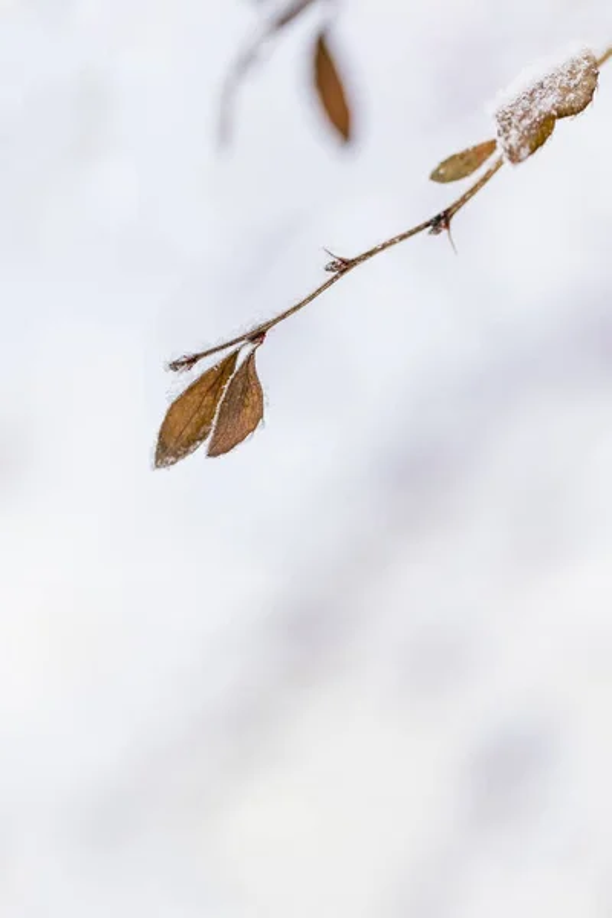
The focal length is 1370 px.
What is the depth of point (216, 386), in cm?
22.1
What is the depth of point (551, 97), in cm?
20.9
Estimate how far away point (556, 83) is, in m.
0.21
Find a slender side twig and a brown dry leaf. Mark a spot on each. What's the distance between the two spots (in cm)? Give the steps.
Slender side twig: at (346, 268), depth ≈ 21.3 cm
Brown dry leaf: at (193, 413), depth ≈ 22.1 cm
Offset in the image plane ≈ 3.3 cm
Depth offset = 22.1 - 21.3 = 0.8 cm
Total distance = √(offset in the image plane² + depth offset²) = √(3.3² + 0.8²) = 3.4 cm
